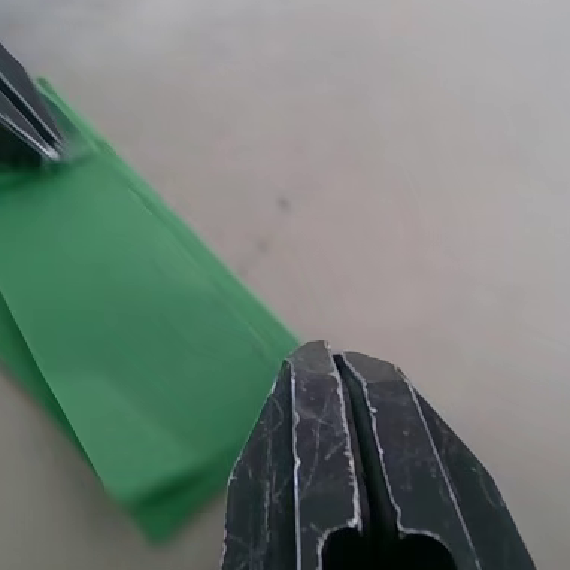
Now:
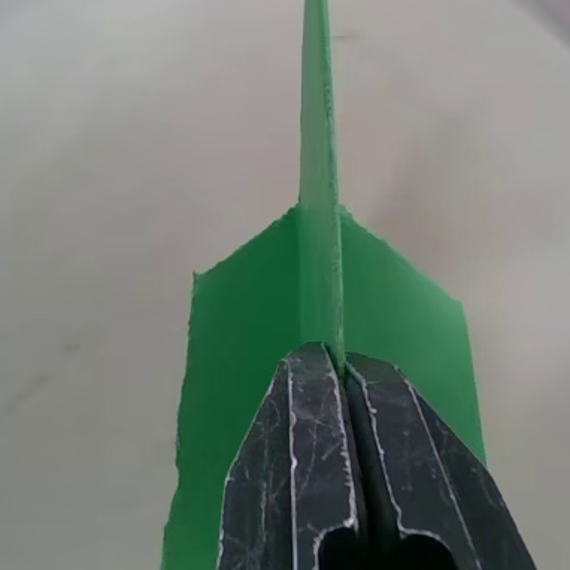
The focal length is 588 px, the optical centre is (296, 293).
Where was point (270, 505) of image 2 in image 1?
on the gripper
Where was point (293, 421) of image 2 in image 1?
on the gripper
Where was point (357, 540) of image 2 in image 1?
on the gripper
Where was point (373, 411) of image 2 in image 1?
on the gripper
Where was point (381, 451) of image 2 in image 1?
on the gripper
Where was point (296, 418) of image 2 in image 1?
on the gripper
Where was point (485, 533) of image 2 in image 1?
on the gripper
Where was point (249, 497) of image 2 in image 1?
on the gripper
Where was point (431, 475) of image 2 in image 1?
on the gripper
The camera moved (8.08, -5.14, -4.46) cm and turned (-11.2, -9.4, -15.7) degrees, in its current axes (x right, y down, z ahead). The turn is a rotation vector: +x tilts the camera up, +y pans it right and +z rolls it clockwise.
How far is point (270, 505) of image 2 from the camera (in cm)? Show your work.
Match in image 1: it moves with the camera, so can't triangulate
Estimated depth ≈ 6.0 cm
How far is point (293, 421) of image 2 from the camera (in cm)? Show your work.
Match in image 1: it moves with the camera, so can't triangulate
Estimated depth ≈ 7.0 cm
